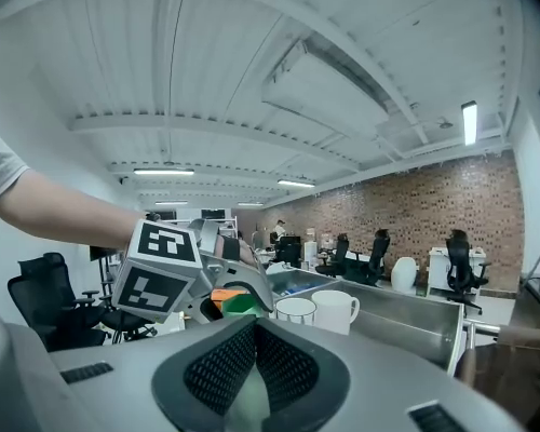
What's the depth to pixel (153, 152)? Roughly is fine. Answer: 2637 mm or so.
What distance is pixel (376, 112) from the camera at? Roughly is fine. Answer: The depth is 1636 mm.
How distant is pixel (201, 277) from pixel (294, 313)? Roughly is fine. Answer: I get 186 mm.
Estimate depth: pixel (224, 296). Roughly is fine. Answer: Roughly 362 mm from the viewpoint.
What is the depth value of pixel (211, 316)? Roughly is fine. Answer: Roughly 187 mm.
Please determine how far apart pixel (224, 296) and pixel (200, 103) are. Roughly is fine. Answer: I'd say 2268 mm.
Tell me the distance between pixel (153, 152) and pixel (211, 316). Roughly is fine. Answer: About 3530 mm apart.
